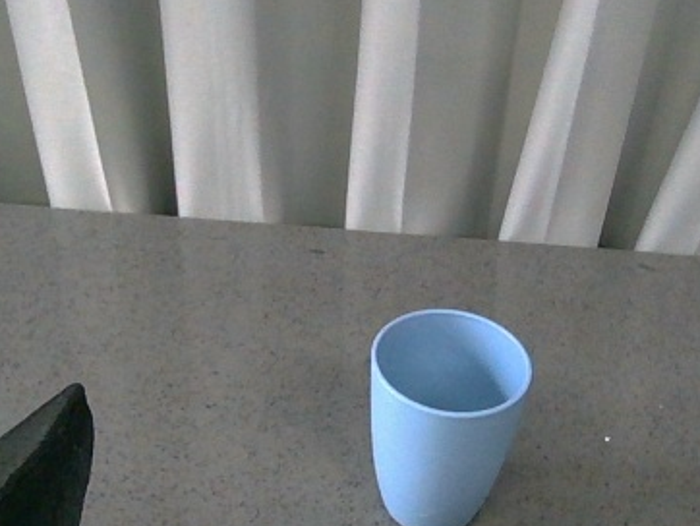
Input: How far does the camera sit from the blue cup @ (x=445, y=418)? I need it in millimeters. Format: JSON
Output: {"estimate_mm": 350}
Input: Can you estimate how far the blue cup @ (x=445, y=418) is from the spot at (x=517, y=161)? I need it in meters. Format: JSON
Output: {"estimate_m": 0.349}
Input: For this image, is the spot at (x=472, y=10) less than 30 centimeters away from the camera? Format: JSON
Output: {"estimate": false}
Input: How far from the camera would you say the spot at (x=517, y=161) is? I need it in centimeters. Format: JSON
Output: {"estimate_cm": 64.7}
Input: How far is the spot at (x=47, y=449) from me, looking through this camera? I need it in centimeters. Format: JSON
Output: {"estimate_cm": 8.4}
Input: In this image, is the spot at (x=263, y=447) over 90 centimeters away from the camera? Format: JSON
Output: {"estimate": false}
